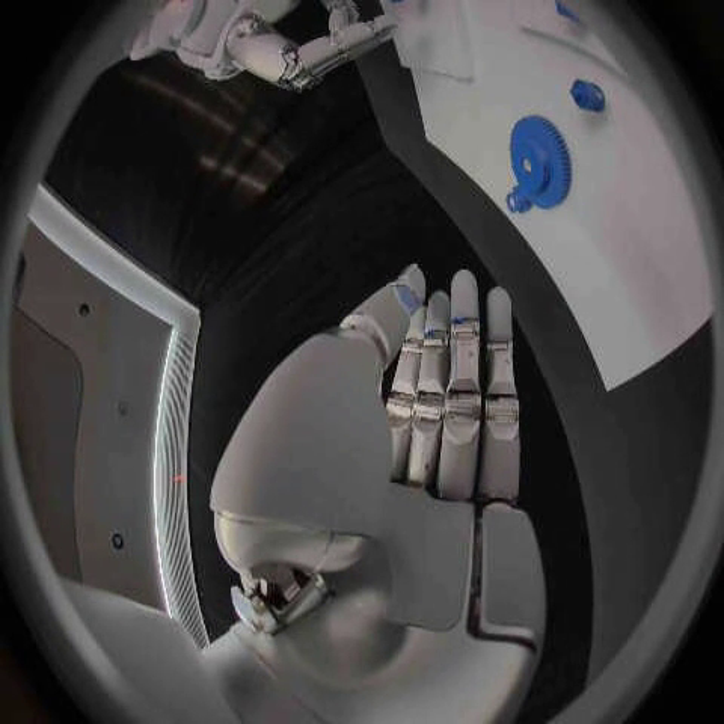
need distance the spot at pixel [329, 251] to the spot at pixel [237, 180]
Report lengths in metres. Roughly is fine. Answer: Roughly 0.69 metres.
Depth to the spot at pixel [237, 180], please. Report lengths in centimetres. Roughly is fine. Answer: Estimated at 87 centimetres.
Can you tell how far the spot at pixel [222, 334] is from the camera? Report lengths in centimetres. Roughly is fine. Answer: Roughly 119 centimetres from the viewpoint.
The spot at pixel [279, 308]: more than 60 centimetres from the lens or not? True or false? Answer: true
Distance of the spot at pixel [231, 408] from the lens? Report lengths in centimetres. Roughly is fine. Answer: Somewhere near 103 centimetres.
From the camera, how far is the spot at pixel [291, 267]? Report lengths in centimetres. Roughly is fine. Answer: Estimated at 105 centimetres.
